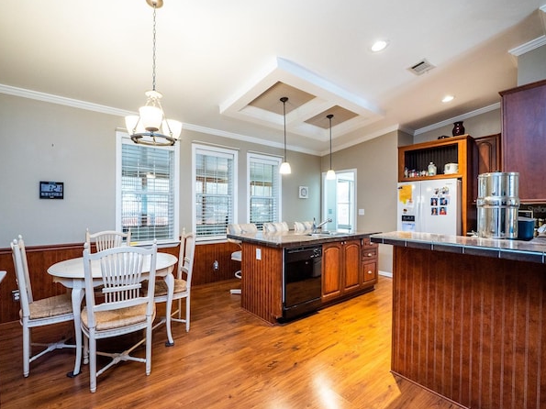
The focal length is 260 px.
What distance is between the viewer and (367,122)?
4.56 metres

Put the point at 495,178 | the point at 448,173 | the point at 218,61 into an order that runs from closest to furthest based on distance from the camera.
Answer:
1. the point at 495,178
2. the point at 218,61
3. the point at 448,173

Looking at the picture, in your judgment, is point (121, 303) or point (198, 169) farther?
point (198, 169)

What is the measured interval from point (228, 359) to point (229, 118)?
332cm

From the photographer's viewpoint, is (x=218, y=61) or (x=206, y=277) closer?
(x=218, y=61)

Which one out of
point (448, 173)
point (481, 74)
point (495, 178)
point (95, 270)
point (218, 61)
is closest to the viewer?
point (495, 178)

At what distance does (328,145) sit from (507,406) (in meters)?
5.04

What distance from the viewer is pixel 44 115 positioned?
3.05 m

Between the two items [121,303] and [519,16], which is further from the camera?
[519,16]

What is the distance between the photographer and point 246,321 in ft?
9.58

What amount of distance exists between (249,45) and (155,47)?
874 millimetres

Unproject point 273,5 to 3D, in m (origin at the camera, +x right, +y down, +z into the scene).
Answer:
(0.00, -1.55, 2.04)

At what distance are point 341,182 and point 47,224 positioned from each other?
603 centimetres

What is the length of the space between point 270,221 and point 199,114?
2.50 m

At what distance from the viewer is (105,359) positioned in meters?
2.18

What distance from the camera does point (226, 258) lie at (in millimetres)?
4602

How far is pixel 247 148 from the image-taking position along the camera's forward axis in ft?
16.2

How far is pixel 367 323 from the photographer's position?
293cm

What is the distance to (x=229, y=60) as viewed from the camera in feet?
8.78

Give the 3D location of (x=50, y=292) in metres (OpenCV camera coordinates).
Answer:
(-2.68, 1.07, 3.05)

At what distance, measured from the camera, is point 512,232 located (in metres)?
1.68

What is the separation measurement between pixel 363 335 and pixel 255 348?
1.13m

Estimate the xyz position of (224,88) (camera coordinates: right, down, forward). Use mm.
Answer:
(-612, -1447, 3246)
